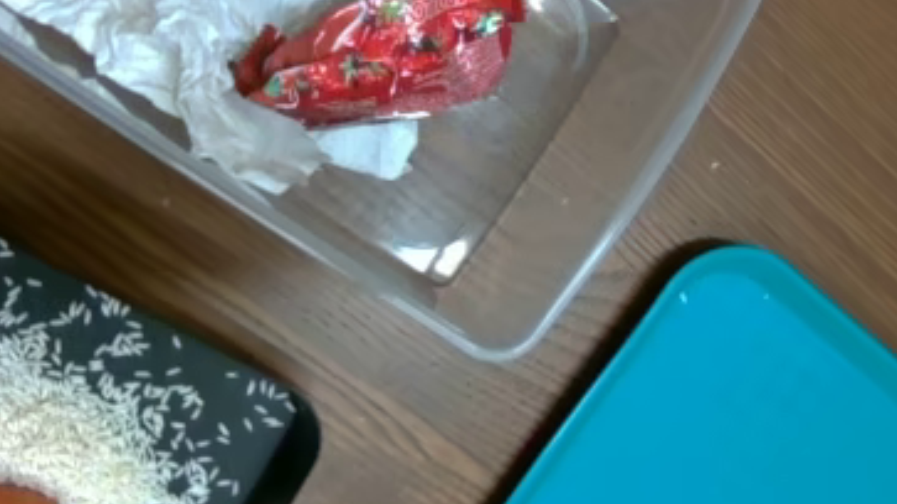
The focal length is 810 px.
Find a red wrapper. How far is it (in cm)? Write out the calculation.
Position in the image: (404, 55)
Edges: (254, 100), (523, 10)
Size in pixels = √((523 − 254)² + (100 − 10)²) = 284 px
Real size ≈ 11.4 cm
Distance = focal length × real size ÷ size in pixels = 810 × 11.4 ÷ 284 = 32.5 cm
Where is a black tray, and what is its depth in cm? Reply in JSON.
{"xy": [265, 458], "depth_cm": 36.9}
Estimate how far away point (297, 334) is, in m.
0.369
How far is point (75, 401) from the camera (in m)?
0.343
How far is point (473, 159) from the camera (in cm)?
37.9
